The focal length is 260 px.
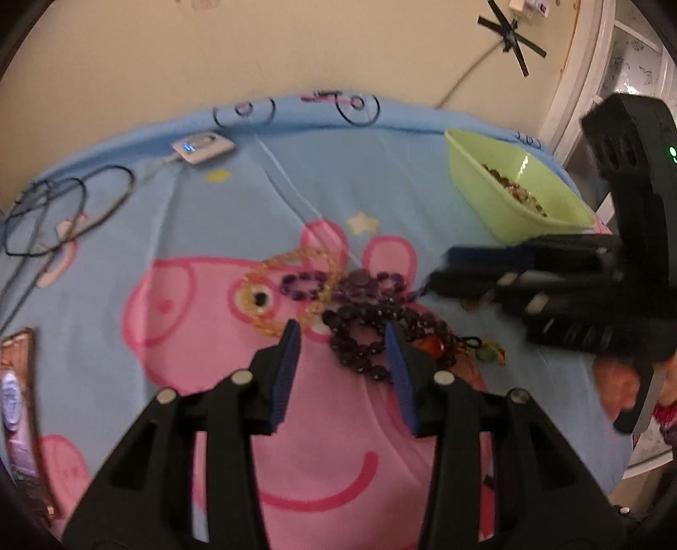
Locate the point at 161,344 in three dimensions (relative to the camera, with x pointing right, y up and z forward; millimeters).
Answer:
(-110, -46, 127)

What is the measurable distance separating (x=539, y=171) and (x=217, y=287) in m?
0.408

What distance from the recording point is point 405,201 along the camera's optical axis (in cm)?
23.6

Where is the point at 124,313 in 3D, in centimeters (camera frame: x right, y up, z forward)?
(-15.0, -3.1, 13.2)

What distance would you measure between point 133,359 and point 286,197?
17.7cm

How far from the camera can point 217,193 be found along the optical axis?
0.217 m

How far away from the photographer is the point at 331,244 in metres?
0.191

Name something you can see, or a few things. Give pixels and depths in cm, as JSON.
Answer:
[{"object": "blue light", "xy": [189, 147], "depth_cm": 25.2}, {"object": "green bowl", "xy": [507, 203], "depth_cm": 18.0}]

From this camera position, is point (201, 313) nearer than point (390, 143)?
Yes

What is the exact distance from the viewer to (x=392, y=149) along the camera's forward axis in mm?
306

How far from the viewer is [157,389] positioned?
0.109 m

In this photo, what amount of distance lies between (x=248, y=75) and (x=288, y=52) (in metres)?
0.062

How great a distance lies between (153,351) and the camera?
12.2 centimetres

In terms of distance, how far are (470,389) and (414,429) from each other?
2.1 centimetres

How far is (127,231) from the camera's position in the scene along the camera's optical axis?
0.176 metres

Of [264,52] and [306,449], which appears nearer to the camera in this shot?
[306,449]

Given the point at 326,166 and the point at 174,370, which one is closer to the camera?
the point at 174,370

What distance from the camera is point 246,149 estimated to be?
270 millimetres
